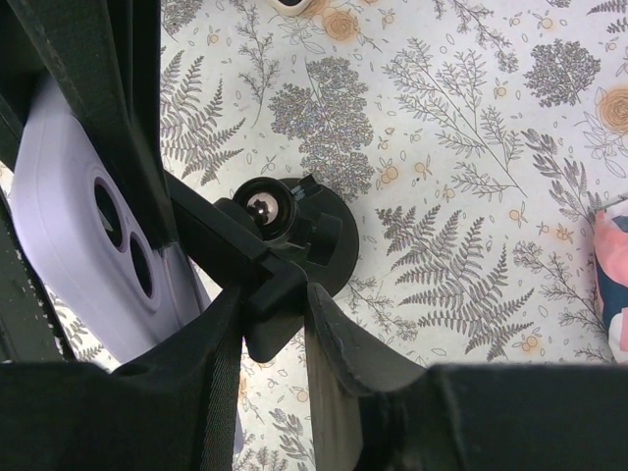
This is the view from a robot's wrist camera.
> How far does the camera sit from pixel (425, 41)? Roughly is fine.
~385 mm
> i need the depth for pixel (25, 168)
Roughly is fine.
~75 mm
> Taking depth into account, what's the distance between pixel (425, 41) and pixel (140, 25)? Roughly is fine.
~322 mm
> how far away is pixel (340, 217) from pixel (567, 65)
Roughly is fine.
~238 mm
